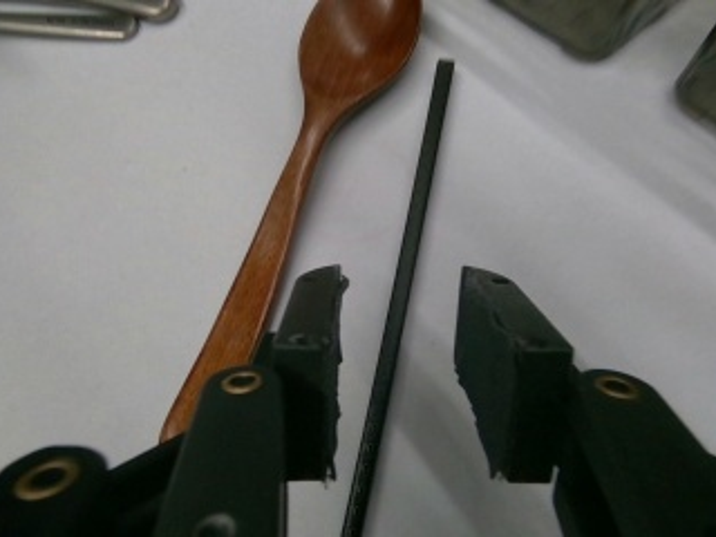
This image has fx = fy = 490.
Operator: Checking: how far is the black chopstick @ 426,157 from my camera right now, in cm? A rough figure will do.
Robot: 16 cm
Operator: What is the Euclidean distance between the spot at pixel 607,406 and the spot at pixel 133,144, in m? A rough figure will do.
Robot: 0.17 m
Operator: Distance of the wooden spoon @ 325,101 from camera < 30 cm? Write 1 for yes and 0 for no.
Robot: 1
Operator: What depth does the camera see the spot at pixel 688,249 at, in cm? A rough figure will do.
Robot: 14 cm
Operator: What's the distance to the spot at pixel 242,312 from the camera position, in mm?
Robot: 138 mm
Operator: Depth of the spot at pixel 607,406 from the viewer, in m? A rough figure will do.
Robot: 0.06 m
